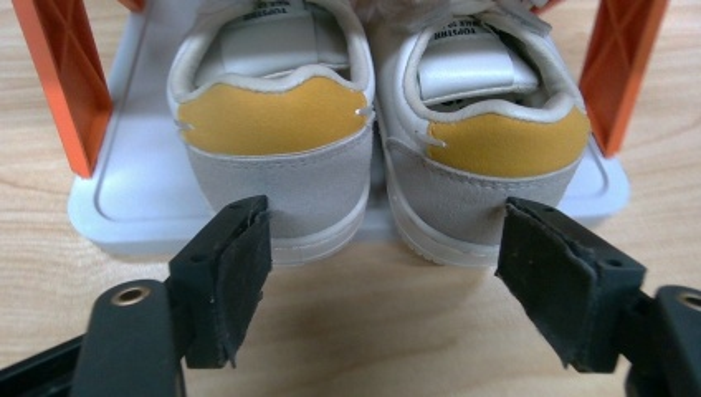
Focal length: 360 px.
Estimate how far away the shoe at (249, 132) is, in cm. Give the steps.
Actual span ~ 4.6 cm
Opposite edges: (181, 132), (371, 132)
Span in the image = 371 - 181 = 190 px
Distance from the camera = focal length * actual span / span in the image = 360 * 4.6 / 190 = 8.7 cm
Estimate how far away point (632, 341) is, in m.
0.063
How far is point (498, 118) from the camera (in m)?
0.082
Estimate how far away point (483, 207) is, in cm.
9.6
